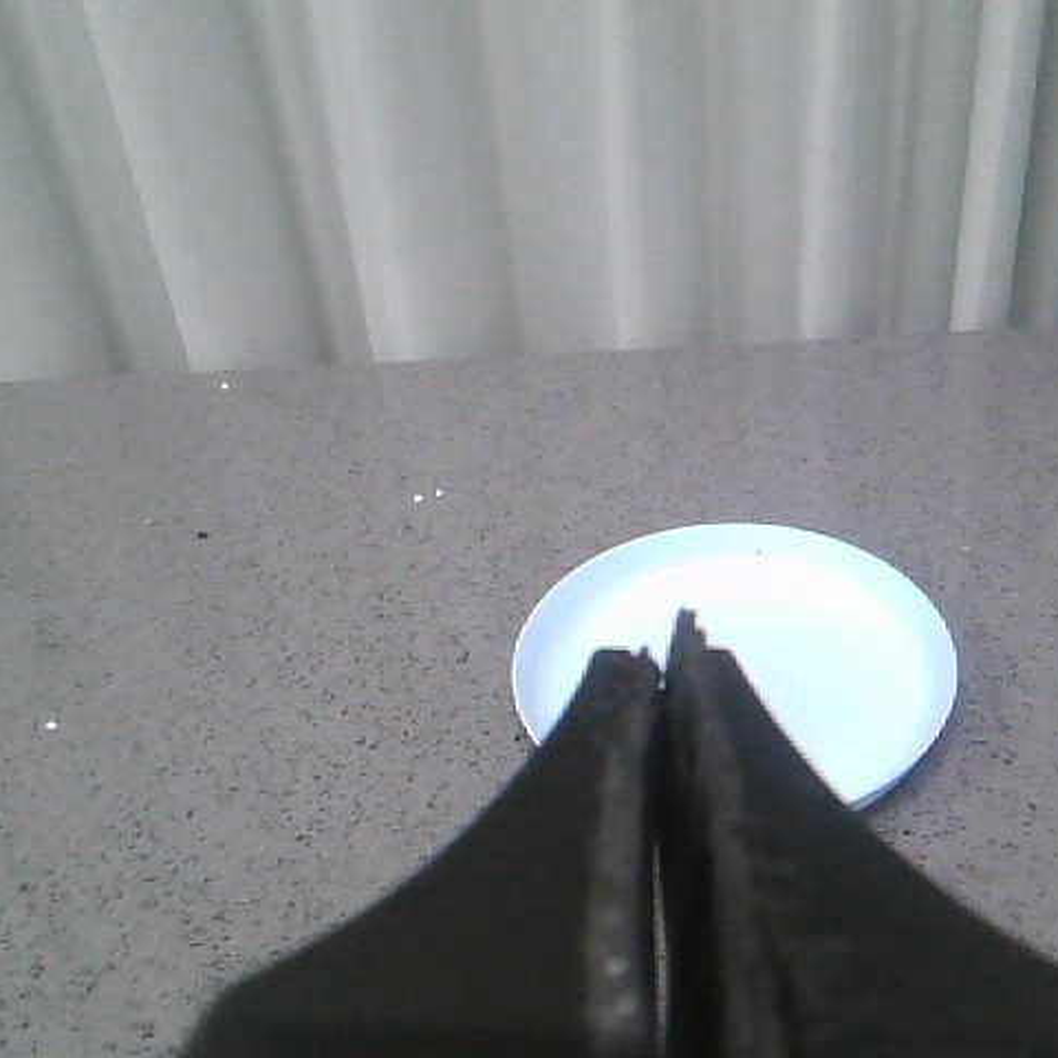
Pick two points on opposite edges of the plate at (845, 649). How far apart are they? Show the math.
Physical span ~ 18.5 cm
Opposite edges: (535, 608), (954, 693)
Span in pixels = sqrt((954 - 535)**2 + (693 - 608)**2) = 428 px
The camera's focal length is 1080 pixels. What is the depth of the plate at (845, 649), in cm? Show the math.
Distance = focal length * physical span / span in pixels = 1080 * 18.5 / 428 = 46.7 cm
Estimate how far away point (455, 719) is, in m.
0.459
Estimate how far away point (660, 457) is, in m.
0.635
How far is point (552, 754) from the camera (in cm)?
9.4
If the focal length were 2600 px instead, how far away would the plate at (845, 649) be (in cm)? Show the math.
Distance = focal length * physical span / span in pixels = 2600 * 18.5 / 428 = 112.4 cm
